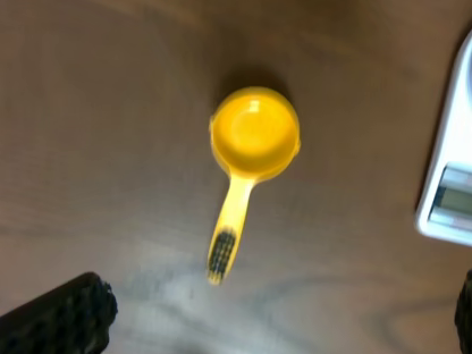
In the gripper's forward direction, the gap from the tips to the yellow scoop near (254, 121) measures 8.1 inches.
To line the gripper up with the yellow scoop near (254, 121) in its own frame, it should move 1.1 inches to the left and 1.0 inches down.
